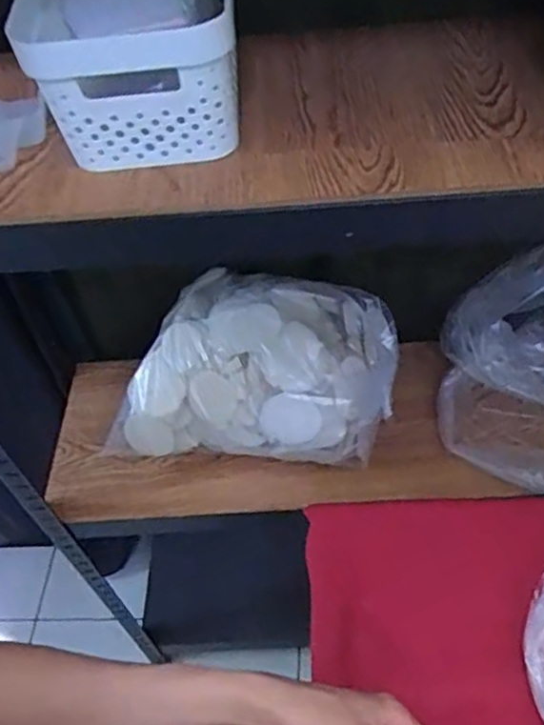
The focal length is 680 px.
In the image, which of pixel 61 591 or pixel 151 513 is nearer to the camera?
pixel 151 513

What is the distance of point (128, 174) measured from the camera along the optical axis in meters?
0.628

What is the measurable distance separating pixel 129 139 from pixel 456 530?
1.601 feet

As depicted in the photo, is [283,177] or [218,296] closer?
[283,177]

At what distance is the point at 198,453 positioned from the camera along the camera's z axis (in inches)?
40.12

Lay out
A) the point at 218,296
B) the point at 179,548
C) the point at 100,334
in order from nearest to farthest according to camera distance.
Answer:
the point at 218,296 → the point at 100,334 → the point at 179,548

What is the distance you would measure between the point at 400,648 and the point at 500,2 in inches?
31.37

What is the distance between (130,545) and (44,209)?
44.17 inches

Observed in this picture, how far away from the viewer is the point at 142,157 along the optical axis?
0.624 meters

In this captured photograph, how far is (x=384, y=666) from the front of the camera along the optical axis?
2.153 feet

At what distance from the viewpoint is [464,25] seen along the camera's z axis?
73.4 cm

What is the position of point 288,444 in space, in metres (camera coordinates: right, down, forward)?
(0.022, 0.107, 0.888)

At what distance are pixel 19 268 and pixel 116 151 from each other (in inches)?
5.38

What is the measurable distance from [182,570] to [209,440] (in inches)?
30.37

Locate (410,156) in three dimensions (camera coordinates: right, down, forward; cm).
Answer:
(11.9, -17.6, 58.9)

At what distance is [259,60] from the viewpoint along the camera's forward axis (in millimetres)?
703

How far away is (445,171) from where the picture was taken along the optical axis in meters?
0.569

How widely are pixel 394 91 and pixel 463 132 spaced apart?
0.287 feet

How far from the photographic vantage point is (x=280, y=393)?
0.833m

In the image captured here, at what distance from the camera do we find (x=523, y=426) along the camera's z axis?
99.1 cm

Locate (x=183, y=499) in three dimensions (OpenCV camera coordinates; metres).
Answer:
(-0.126, 0.198, 0.989)

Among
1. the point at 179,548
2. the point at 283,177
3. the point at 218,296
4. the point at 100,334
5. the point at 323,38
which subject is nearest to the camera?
the point at 283,177

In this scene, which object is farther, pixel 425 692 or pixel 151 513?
pixel 151 513
